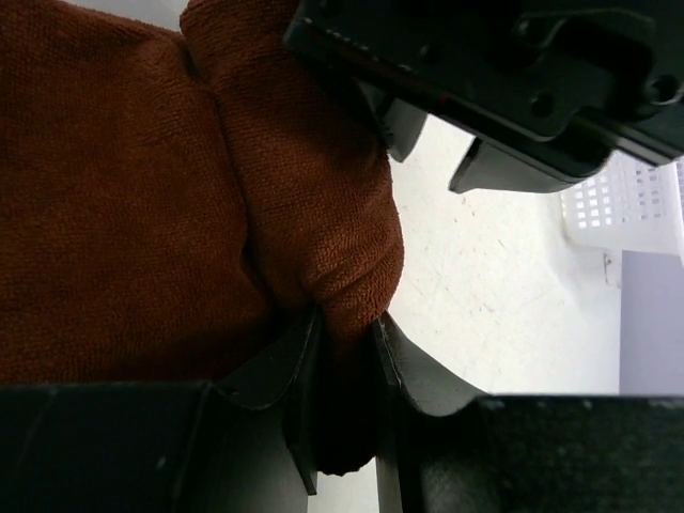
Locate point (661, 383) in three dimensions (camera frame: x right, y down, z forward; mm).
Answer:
(443, 171, 592)

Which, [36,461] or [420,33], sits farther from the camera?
[420,33]

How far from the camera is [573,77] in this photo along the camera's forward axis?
2.46 inches

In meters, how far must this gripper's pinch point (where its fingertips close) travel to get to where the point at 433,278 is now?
0.120

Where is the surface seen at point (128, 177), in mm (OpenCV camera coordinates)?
(-60, -23, 113)

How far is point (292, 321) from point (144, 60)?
0.088 m

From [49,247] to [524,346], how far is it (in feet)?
1.106

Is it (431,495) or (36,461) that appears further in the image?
(431,495)

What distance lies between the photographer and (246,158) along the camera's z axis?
11.8 centimetres

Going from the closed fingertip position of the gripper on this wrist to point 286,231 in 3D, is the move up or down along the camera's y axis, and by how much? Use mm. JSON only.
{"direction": "up", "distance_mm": 27}

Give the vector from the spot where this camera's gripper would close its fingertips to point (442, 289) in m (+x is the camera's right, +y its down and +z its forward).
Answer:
(0.059, -0.002, 0.114)

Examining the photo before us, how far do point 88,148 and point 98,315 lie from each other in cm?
4.4

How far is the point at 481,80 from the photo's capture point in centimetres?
6.6

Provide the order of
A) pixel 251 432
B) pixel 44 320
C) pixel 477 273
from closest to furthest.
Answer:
pixel 251 432 → pixel 44 320 → pixel 477 273

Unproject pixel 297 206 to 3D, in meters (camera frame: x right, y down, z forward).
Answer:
(-0.015, -0.016, 0.119)

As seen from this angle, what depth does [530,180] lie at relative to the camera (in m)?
0.089

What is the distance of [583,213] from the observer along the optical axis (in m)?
0.435

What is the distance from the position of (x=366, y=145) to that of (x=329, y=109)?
1.5cm

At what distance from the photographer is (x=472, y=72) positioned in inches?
2.61

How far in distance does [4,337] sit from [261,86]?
0.087m

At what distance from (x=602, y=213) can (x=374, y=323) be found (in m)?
0.389

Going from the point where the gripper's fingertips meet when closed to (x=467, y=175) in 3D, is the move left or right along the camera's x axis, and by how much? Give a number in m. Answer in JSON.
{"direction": "right", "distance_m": 0.032}

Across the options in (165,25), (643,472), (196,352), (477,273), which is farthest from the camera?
(477,273)

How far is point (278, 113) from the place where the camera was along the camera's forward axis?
0.378 ft

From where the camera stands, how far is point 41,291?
99 mm

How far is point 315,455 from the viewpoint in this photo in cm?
12.1

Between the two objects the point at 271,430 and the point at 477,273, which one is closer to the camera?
the point at 271,430
